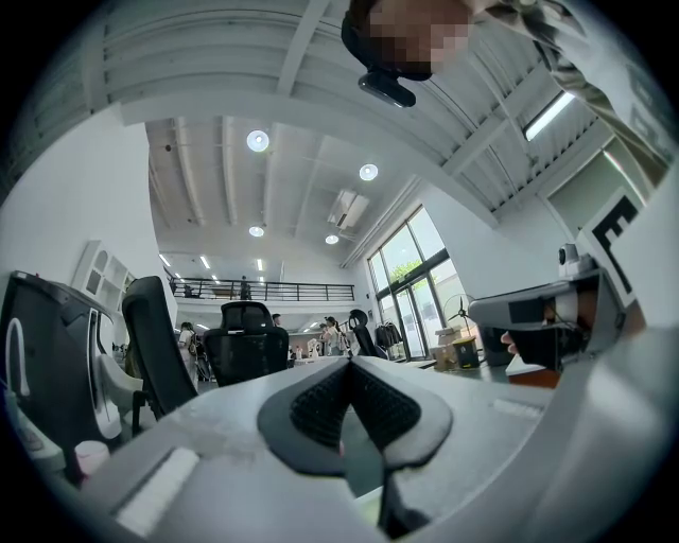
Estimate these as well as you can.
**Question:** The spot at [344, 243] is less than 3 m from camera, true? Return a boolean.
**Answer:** false

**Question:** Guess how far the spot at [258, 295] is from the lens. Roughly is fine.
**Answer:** roughly 5.5 m

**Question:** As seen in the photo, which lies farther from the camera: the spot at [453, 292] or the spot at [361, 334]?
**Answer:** the spot at [453, 292]

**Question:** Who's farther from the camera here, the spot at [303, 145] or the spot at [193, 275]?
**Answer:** the spot at [193, 275]

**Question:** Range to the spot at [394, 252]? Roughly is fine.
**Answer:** roughly 5.4 m

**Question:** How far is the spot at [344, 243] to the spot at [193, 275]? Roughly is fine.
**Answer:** roughly 6.5 m

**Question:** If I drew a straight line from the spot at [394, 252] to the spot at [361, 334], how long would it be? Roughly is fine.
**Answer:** roughly 4.7 m

